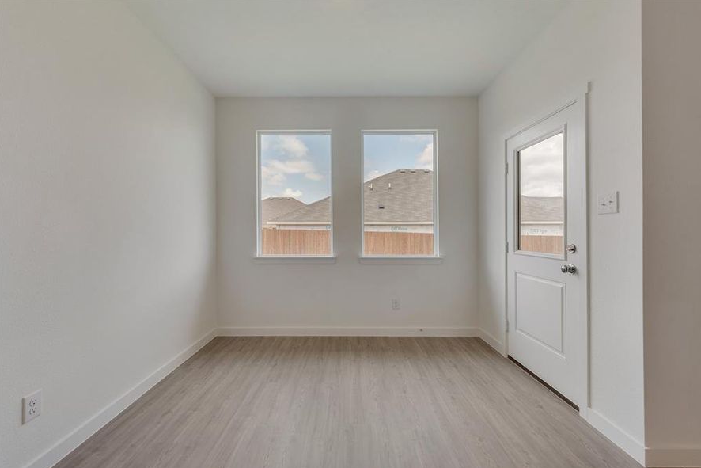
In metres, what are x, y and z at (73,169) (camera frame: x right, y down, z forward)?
(-1.53, -0.36, 1.79)

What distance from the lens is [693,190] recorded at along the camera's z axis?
5.21 feet

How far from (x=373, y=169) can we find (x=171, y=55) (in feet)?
7.15

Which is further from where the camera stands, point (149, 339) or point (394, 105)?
point (394, 105)

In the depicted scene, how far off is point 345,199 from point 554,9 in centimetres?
236

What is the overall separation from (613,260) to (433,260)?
1924 millimetres

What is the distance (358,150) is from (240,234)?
5.43 feet

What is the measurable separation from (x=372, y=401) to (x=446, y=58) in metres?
2.87

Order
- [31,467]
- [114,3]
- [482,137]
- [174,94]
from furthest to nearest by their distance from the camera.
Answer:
[482,137], [174,94], [114,3], [31,467]

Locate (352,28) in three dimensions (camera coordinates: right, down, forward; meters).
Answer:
(0.01, -1.54, 2.42)

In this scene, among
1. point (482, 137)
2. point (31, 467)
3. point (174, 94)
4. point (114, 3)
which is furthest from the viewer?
point (482, 137)

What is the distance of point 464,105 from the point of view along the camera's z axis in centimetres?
364

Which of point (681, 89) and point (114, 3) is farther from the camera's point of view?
point (114, 3)

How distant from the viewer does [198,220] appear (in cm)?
326

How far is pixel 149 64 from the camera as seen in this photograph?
246 centimetres

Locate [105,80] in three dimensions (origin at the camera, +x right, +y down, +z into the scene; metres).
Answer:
(-1.53, -0.96, 2.02)

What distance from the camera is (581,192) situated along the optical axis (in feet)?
6.65

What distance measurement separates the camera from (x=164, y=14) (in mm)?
2289

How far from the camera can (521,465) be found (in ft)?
5.35

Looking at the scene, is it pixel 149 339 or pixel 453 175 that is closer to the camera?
pixel 149 339

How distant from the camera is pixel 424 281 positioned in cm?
363

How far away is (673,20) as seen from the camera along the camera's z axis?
5.20 ft

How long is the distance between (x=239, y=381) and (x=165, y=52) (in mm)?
2757
